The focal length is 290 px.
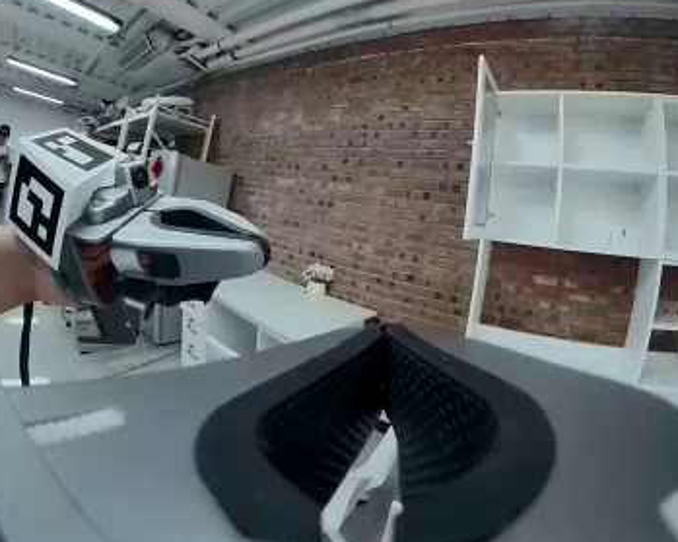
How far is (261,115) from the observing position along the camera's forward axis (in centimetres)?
215.1

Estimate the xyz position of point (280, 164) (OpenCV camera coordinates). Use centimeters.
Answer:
(-44.3, -75.8, 205.3)

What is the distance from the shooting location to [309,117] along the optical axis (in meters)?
1.872

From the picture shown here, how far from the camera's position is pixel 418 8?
1114mm

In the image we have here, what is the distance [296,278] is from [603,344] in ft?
5.872

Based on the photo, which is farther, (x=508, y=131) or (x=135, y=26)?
(x=135, y=26)

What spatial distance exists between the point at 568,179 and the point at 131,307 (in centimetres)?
145.9

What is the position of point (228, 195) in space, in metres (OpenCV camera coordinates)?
(-0.911, -0.578, 2.312)

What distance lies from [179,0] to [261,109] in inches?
47.60

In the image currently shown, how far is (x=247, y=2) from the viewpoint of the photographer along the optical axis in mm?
1692

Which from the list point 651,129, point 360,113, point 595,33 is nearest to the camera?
point 651,129

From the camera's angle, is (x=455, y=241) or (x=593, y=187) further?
(x=455, y=241)

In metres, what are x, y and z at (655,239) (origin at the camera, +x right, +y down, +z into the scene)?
(1.123, -0.028, 0.711)

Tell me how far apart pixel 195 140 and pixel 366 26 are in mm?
2052

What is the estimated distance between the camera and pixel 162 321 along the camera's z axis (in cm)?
212.7

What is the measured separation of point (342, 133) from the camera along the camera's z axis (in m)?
1.733

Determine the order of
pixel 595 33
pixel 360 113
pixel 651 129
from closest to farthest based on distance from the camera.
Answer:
pixel 651 129
pixel 595 33
pixel 360 113

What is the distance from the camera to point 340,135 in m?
1.743

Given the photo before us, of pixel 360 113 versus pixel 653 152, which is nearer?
pixel 653 152

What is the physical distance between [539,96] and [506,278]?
2.820 ft

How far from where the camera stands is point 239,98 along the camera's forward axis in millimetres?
2302

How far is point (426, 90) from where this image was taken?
139.4cm

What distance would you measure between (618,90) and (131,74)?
4.664 meters
